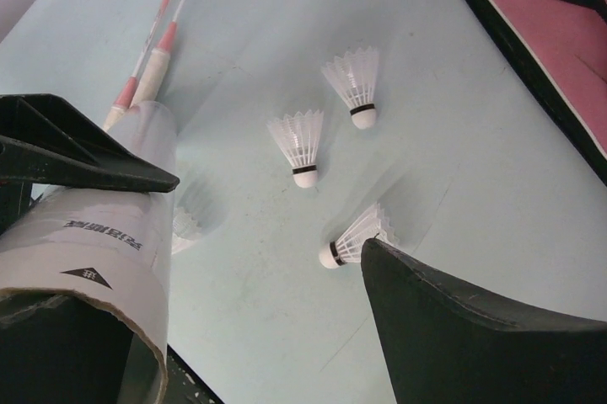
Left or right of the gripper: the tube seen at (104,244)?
Left.

